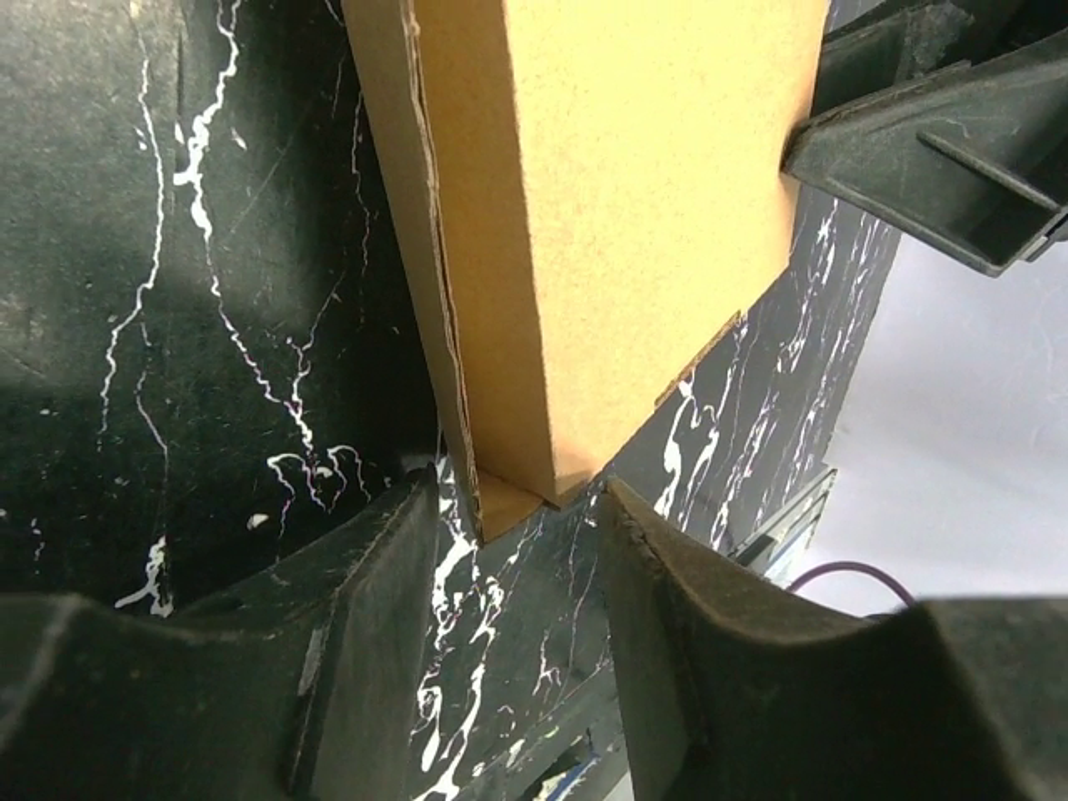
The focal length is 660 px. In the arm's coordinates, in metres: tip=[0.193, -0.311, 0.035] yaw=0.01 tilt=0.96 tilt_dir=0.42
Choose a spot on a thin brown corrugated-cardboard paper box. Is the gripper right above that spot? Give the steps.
Thin brown corrugated-cardboard paper box: at (591, 204)
Where the gripper would land: (513, 487)
Offset right in the image ~ 0.006 m
Offset up in the image ~ 0.064 m
Image right, in the arm's axes = (cos(yaw), sin(yaw)) = (cos(0.01), sin(0.01)) = (1.000, 0.010)
Image up, in the arm's axes = (-sin(yaw), cos(yaw)) = (-0.010, 1.000)
Move = offset right * image right + offset up * image up = 0.006 * (1.000, 0.010) + 0.064 * (-0.010, 1.000) = (0.005, 0.064) m
Target = tip + move = (0.193, -0.311) + (0.005, 0.064) = (0.198, -0.247) m
Length of the move = sqrt(0.005**2 + 0.064**2) = 0.064 m
Lined up (within 0.02 m)? 0.064 >= 0.02, so no
